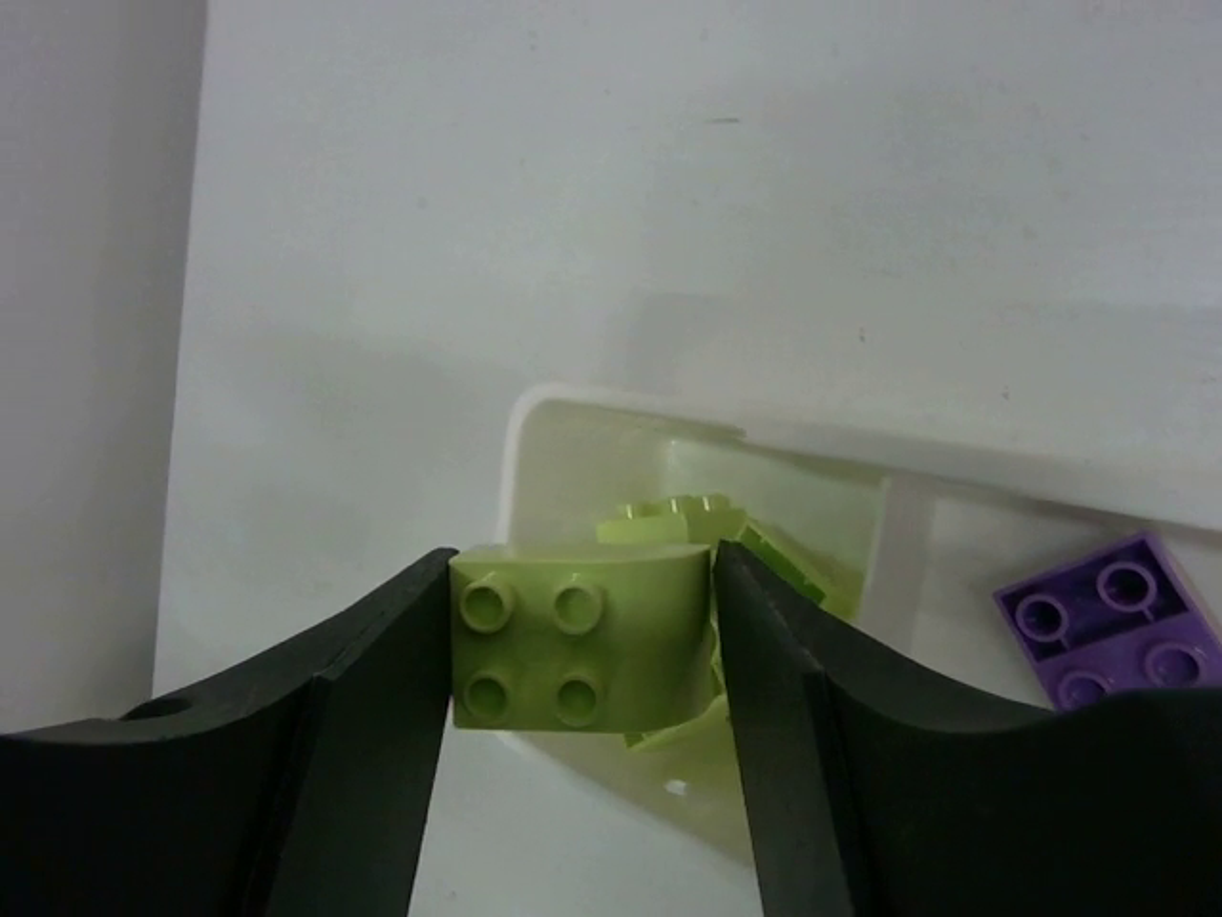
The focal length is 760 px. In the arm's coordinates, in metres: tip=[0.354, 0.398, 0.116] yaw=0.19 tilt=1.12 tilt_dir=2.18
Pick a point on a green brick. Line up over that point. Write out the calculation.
Green brick: at (579, 639)
Going straight down, the gripper lands at: (588, 561)
Offset right in the image ≈ 0.012 m
Offset up in the image ≈ -0.012 m
Image right, in the arm's axes = (cos(yaw), sin(yaw)) = (cos(0.19), sin(0.19)) = (0.982, 0.189)
Image up, in the arm's axes = (-sin(yaw), cos(yaw)) = (-0.189, 0.982)
Move = offset right × image right + offset up × image up = 0.012 × (0.982, 0.189) + (-0.012) × (-0.189, 0.982) = (0.014, -0.010) m
Goal = tip + move = (0.354, 0.398) + (0.014, -0.010) = (0.368, 0.388) m
Distance to move = √(0.014² + (-0.010)²) = 0.017 m
Lined up before the move (within 0.02 m)? 0.017 < 0.02, so yes
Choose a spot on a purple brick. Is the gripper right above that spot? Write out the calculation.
Purple brick: at (1110, 621)
Going straight down, the gripper lands at: (588, 561)
Offset right in the image ≈ 0.079 m
Offset up in the image ≈ -0.012 m
Image right, in the arm's axes = (cos(yaw), sin(yaw)) = (cos(0.19), sin(0.19)) = (0.982, 0.189)
Image up, in the arm's axes = (-sin(yaw), cos(yaw)) = (-0.189, 0.982)
Move = offset right × image right + offset up × image up = 0.079 × (0.982, 0.189) + (-0.012) × (-0.189, 0.982) = (0.080, 0.003) m
Goal = tip + move = (0.354, 0.398) + (0.080, 0.003) = (0.434, 0.401) m
Distance to move = √(0.080² + 0.003²) = 0.080 m
Lined up (within 0.02 m)? 0.080 ≥ 0.02, so no
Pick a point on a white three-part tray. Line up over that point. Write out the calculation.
White three-part tray: at (944, 524)
Going straight down, the gripper lands at: (588, 561)
Offset right in the image ≈ 0.044 m
Offset up in the image ≈ 0.007 m
Image right, in the arm's axes = (cos(yaw), sin(yaw)) = (cos(0.19), sin(0.19)) = (0.982, 0.189)
Image up, in the arm's axes = (-sin(yaw), cos(yaw)) = (-0.189, 0.982)
Move = offset right × image right + offset up × image up = 0.044 × (0.982, 0.189) + 0.007 × (-0.189, 0.982) = (0.042, 0.015) m
Goal = tip + move = (0.354, 0.398) + (0.042, 0.015) = (0.396, 0.413) m
Distance to move = √(0.042² + 0.015²) = 0.045 m
Lined up before the move (within 0.02 m)? 0.045 ≥ 0.02, so no
